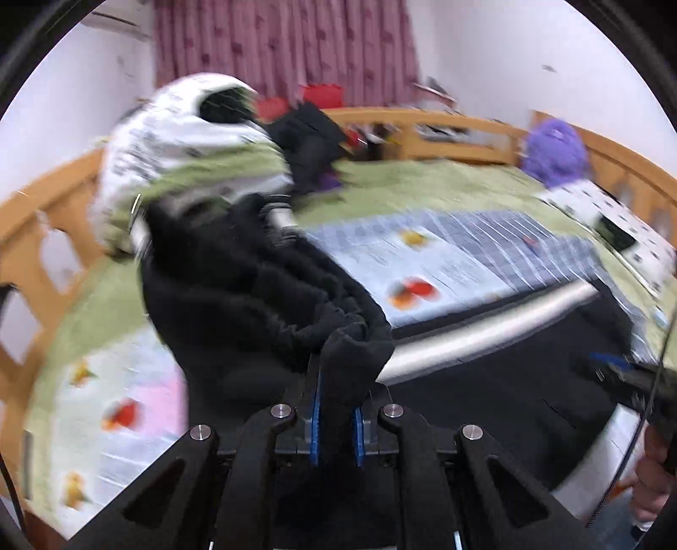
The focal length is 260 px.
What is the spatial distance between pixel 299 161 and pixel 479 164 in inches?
37.61

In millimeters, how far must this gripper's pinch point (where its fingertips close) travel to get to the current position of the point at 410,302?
281

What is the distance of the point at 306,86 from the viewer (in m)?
1.62

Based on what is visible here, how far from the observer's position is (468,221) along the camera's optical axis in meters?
0.58

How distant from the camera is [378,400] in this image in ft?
0.28

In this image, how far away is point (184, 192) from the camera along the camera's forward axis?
514 mm

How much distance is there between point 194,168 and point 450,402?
66.3 cm

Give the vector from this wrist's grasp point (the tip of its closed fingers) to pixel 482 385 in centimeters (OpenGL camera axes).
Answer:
(17.7, -7.4, -13.2)

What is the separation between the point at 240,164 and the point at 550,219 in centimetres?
95.6

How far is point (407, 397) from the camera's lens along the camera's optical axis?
0.27 meters

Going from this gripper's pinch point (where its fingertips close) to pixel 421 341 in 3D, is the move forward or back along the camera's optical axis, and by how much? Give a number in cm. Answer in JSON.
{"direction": "forward", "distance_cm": 19.0}

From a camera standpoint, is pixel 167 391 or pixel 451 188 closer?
pixel 167 391

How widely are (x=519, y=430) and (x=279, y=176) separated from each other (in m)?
0.70

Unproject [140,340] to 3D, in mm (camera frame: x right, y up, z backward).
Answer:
(-341, -82, -361)

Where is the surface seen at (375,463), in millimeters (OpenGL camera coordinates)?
(12, -48, -62)

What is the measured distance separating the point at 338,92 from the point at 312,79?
27.6 centimetres

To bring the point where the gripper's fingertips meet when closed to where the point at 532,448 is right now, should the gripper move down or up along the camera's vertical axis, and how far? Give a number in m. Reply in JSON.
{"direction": "down", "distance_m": 0.137}

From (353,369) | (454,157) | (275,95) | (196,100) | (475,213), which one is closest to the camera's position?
(353,369)

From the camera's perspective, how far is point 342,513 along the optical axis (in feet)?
0.56

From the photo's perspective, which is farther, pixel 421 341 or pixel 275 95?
pixel 275 95

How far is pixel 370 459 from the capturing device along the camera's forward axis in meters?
0.06

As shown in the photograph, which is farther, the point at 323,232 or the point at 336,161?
the point at 336,161

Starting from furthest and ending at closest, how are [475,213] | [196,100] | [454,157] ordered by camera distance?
[454,157] > [475,213] > [196,100]

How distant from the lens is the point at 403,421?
69mm

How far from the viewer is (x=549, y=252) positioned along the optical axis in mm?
437

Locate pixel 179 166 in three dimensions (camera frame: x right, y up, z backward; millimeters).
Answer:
(-370, 304, -488)

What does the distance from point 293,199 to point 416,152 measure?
2.239 feet
